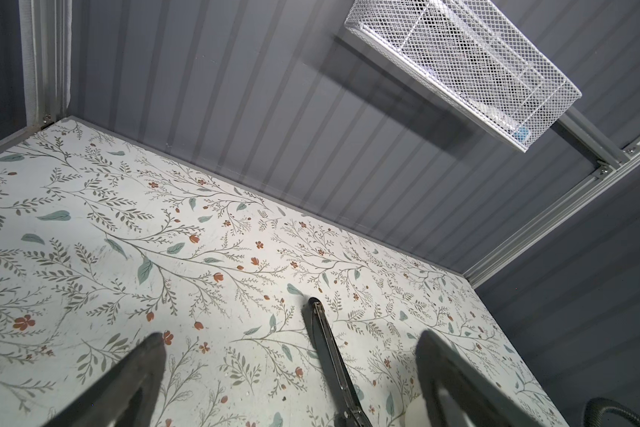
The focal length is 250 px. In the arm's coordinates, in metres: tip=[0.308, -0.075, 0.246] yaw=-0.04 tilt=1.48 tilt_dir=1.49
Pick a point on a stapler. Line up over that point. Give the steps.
Stapler: at (333, 353)
Going straight down, the gripper lands: below the picture
Gap right in the picture ≈ 0.179 m
Gap up in the picture ≈ 0.143 m
Picture right, in the arm's axes = (cos(yaw), sin(yaw)) = (cos(-0.04), sin(-0.04)) = (0.999, -0.040)
Picture up, in the arm's axes = (-sin(yaw), cos(yaw)) = (0.040, 0.999)
Move = gap right × picture right + gap up × picture up = 0.179 × (0.999, -0.040) + 0.143 × (0.040, 0.999) = (0.185, 0.136) m
Goal = tip + move = (0.308, -0.075) + (0.185, 0.136) = (0.493, 0.061) m
Distance to move = √(0.185² + 0.136²) = 0.230 m
Lined up before the move (within 0.02 m)? 0.230 ≥ 0.02, so no
